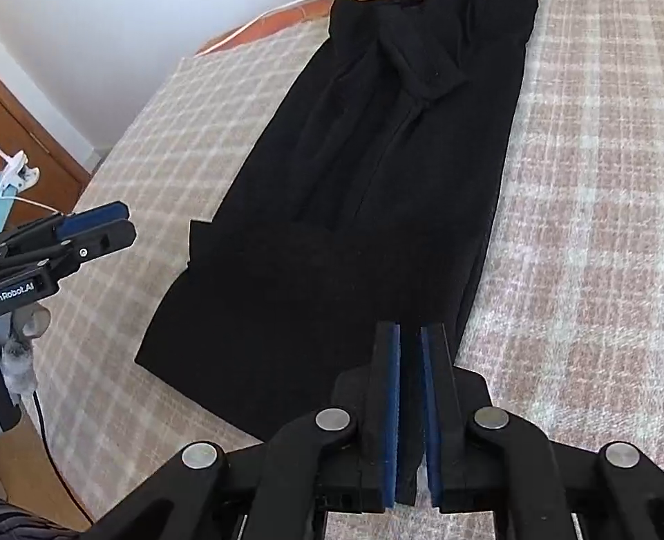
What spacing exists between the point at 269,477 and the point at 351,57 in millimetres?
352

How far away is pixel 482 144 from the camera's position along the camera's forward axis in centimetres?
23.4

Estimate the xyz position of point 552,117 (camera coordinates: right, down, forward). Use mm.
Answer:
(134, -93, 227)

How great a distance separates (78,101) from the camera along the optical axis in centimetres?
132.4

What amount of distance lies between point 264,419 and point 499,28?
314 mm

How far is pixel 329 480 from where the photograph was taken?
0.070 metres

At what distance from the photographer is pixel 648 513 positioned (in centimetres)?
4.6

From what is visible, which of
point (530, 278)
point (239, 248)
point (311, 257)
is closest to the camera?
point (530, 278)

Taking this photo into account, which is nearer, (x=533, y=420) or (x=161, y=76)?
(x=533, y=420)

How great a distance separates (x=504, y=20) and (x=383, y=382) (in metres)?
0.309

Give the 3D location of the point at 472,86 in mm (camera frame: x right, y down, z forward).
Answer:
(93, -124, 261)

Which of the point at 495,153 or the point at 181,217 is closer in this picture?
the point at 495,153

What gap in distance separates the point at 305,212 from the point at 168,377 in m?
0.143

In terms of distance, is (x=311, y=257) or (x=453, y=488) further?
(x=311, y=257)

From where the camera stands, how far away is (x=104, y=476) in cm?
26.4

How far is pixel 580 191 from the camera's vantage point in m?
0.196

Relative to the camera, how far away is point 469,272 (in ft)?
0.658

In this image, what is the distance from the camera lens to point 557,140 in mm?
218

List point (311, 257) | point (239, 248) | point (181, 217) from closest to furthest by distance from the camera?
1. point (311, 257)
2. point (239, 248)
3. point (181, 217)

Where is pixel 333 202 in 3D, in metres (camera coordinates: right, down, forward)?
(0.001, -0.042, 0.268)

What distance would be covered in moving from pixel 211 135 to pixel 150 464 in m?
0.322

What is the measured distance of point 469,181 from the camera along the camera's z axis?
225mm

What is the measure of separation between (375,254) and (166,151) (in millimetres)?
351
